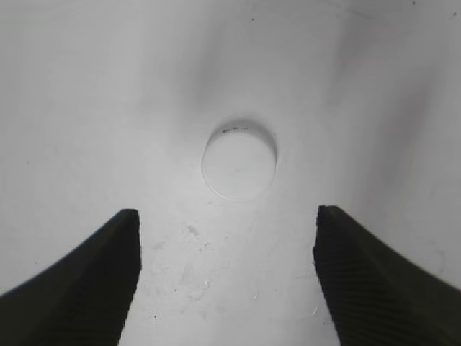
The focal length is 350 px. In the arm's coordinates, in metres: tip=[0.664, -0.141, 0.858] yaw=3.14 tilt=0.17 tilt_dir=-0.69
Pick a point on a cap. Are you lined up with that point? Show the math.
Cap: at (239, 163)
Where the gripper would land: (244, 161)
Error right in the picture ≈ -0.003 m
Error up in the picture ≈ -0.001 m
Picture right, in the arm's axes = (cos(yaw), sin(yaw)) = (cos(3.14), sin(3.14)) = (-1.000, 0.002)
Picture up, in the arm's axes = (-sin(yaw), cos(yaw)) = (-0.002, -1.000)
Move = error right × picture right + error up × picture up = -0.003 × (-1.000, 0.002) + (-0.001) × (-0.002, -1.000) = (0.003, 0.001) m
Goal = tip + move = (0.664, -0.141) + (0.003, 0.001) = (0.667, -0.140) m
Length of the move = √(0.003² + 0.001²) = 0.003 m
Lined up (within 0.02 m)? 0.003 < 0.02, so yes
